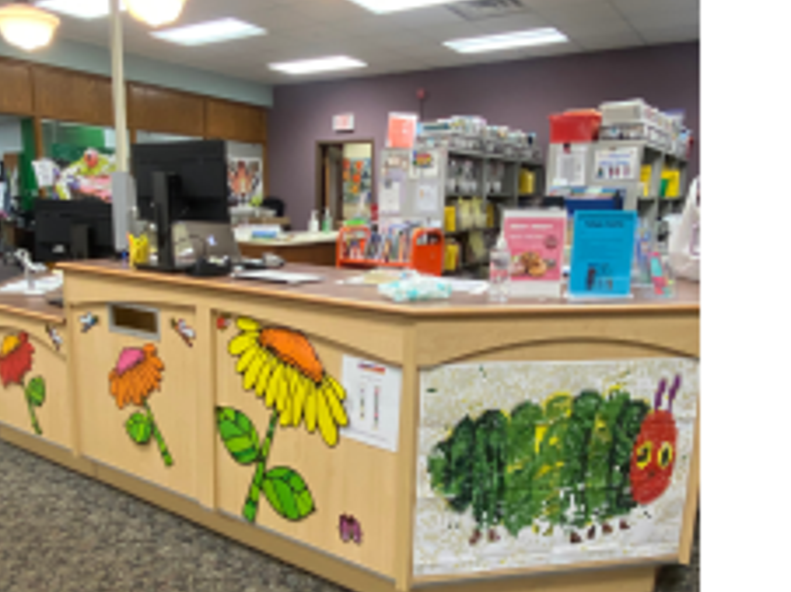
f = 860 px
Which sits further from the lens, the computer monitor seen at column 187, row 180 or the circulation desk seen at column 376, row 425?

computer monitor

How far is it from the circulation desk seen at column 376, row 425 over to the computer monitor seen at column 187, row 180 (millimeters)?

1718

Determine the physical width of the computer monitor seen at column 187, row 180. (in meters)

0.463

